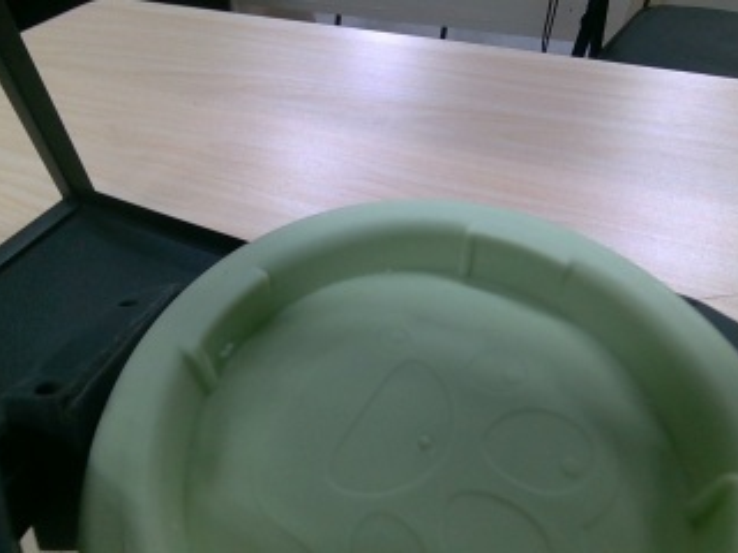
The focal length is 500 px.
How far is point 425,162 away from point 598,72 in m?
0.147

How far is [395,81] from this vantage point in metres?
0.311

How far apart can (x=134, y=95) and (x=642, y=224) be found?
294 mm

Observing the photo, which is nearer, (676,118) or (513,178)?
(513,178)

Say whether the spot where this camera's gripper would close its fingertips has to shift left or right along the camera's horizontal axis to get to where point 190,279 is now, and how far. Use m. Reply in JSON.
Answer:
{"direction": "left", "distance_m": 0.068}

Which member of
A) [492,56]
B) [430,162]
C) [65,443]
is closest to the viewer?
[65,443]

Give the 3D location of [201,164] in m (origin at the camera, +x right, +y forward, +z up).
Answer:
(-0.086, 0.255, 0.058)

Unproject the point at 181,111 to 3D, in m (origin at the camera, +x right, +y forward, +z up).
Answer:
(-0.111, 0.293, 0.098)

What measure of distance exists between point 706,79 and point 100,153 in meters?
0.354

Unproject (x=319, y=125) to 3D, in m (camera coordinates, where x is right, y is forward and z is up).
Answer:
(-0.028, 0.278, 0.084)

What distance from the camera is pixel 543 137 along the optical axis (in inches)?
10.42

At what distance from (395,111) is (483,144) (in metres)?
0.056

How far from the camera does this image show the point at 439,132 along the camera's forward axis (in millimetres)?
270

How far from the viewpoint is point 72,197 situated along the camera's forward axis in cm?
20.1

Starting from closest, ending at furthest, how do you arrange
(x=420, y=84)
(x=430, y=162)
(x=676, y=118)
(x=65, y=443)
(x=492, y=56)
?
(x=65, y=443) < (x=430, y=162) < (x=676, y=118) < (x=420, y=84) < (x=492, y=56)

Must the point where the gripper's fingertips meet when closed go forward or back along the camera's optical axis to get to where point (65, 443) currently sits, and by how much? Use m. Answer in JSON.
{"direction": "back", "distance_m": 0.051}

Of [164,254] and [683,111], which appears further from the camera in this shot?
[683,111]

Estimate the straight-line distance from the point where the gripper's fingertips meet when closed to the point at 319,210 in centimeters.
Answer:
12.3

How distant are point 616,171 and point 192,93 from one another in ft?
0.809

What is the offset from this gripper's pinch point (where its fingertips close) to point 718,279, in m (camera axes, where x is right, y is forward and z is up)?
(0.128, 0.081, 0.005)

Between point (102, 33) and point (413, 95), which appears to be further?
point (102, 33)

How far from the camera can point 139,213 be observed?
190 millimetres

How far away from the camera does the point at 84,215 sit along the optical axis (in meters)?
0.199

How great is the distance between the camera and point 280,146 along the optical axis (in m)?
0.264

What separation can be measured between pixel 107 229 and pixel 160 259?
0.102ft

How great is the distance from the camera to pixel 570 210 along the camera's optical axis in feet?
0.733

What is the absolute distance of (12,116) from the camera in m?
0.295
